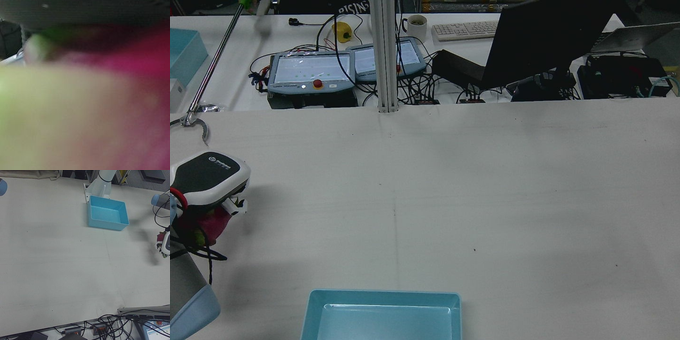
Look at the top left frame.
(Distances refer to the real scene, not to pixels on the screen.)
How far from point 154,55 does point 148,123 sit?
2.4 centimetres

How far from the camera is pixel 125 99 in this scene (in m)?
0.11

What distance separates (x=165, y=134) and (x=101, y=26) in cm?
4.2

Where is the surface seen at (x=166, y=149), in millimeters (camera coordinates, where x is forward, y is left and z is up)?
(95, -26, -21)

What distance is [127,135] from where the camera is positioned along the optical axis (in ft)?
0.34

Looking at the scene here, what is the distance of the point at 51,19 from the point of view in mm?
95

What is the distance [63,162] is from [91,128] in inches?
0.68

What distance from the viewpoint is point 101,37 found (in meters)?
0.11

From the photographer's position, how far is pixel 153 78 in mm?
103

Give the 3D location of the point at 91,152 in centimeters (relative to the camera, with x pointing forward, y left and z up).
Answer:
(10.8, -0.2, -2.5)

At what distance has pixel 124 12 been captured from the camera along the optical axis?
0.09 meters

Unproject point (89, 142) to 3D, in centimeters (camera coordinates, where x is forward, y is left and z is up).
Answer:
(10.9, -0.2, -2.1)

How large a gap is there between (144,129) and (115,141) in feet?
0.04

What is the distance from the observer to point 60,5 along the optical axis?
0.291 feet

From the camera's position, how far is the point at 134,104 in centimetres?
10.4

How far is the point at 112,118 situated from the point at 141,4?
0.134 feet

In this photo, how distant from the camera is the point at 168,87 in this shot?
0.327 ft
